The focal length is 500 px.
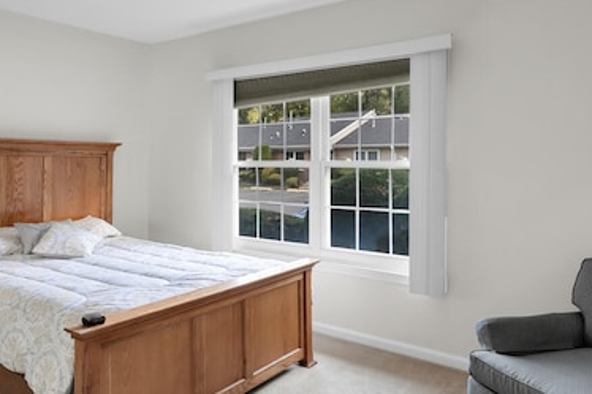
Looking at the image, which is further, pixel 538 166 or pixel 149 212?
pixel 149 212

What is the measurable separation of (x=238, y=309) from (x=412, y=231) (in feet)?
4.31

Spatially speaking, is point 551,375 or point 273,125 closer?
point 551,375

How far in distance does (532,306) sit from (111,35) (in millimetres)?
4100

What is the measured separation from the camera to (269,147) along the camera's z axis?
428cm

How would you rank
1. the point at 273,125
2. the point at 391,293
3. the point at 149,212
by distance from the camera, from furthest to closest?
the point at 149,212 > the point at 273,125 > the point at 391,293

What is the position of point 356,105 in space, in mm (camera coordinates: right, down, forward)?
(453, -702, 3807)

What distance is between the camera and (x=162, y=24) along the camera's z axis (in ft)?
13.8

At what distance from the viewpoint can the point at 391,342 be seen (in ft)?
11.9

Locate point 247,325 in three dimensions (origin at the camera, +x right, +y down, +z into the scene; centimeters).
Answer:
(-28, 71, 281)

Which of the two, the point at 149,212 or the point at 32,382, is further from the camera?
the point at 149,212

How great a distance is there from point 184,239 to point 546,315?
317 cm

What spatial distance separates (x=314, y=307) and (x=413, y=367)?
92cm

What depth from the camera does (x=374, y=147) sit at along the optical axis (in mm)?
3744

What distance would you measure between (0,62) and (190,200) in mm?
1966

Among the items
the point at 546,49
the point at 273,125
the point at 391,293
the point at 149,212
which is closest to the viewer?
the point at 546,49

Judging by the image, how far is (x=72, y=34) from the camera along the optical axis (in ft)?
14.0

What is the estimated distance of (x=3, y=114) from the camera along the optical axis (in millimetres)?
3824

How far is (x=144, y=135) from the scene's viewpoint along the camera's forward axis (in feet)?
16.3

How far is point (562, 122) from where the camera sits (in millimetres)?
2960

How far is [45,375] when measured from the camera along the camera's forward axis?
6.83 ft

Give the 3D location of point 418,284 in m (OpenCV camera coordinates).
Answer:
(0.80, 0.57, 3.39)

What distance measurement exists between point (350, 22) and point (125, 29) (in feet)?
6.83
